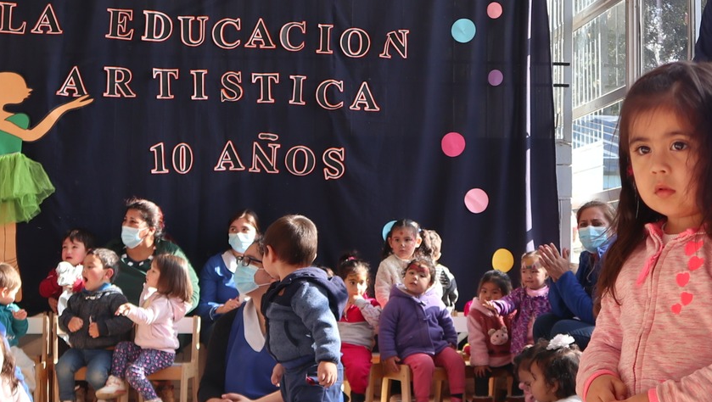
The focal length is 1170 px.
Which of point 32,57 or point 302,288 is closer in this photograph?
point 302,288

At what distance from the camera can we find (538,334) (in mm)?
5829

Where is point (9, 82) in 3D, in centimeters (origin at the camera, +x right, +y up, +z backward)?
(-189, 66, -692)

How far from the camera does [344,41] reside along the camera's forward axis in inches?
283

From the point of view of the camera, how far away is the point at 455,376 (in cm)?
621

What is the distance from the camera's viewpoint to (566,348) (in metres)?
4.37

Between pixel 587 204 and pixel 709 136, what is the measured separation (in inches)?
187

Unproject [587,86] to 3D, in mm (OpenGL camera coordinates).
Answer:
(1630, 807, -8145)

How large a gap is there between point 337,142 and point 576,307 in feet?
6.79

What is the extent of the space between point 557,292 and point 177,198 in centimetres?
239

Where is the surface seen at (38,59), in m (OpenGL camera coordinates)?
(-1.75, 0.79, -6.96)

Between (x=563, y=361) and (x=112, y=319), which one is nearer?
(x=563, y=361)

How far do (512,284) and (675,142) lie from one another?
5491mm

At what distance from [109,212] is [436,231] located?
1869mm

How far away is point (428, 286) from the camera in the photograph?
20.9ft

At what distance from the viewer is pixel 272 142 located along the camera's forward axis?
711cm

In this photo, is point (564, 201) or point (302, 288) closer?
point (302, 288)

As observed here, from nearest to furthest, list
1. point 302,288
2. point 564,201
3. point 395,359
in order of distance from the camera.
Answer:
point 302,288
point 395,359
point 564,201

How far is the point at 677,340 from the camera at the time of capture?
153cm

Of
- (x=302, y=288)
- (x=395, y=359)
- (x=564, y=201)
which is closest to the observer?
(x=302, y=288)

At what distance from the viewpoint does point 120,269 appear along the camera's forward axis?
6742 mm

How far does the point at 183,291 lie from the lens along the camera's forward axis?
6.53 m

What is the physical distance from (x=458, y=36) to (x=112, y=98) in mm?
2055
